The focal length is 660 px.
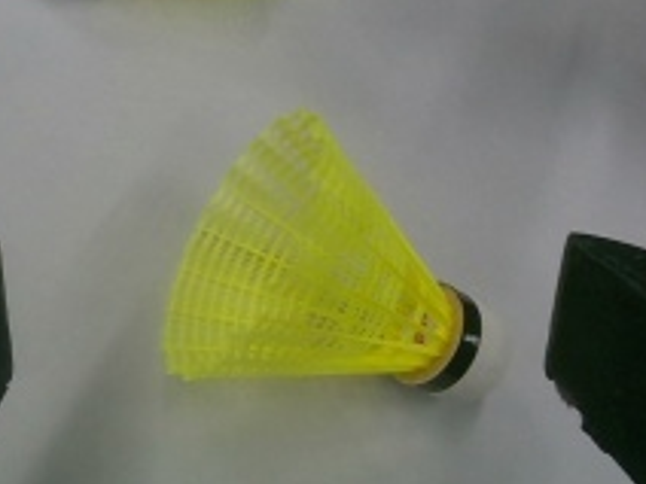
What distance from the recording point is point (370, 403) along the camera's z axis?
0.574 feet

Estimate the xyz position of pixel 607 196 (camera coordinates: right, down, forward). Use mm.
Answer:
(96, -16, 246)

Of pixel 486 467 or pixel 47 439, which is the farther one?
pixel 486 467

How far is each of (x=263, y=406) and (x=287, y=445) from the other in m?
0.011

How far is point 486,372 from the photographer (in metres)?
0.167

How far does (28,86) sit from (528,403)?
0.550ft

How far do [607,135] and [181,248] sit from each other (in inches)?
6.75

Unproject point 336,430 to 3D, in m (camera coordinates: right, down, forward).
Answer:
(0.003, 0.047, 0.168)

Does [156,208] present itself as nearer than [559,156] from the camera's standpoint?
Yes

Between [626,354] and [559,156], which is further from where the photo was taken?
[559,156]

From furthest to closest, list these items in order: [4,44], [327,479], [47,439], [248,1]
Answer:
[248,1]
[4,44]
[327,479]
[47,439]

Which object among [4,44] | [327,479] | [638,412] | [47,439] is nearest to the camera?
[638,412]

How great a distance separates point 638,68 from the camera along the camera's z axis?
29.1 cm

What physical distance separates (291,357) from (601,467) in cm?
9.7

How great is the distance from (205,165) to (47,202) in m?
0.047

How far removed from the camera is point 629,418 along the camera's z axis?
80mm

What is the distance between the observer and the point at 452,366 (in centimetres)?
16.2

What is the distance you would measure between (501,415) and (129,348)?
101 mm

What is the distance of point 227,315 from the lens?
6.40 inches

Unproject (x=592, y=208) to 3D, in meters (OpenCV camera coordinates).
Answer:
(0.089, -0.011, 0.240)

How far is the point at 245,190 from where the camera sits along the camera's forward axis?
0.568ft

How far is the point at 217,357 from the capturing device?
0.152 meters

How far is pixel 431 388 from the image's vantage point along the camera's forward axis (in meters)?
0.166
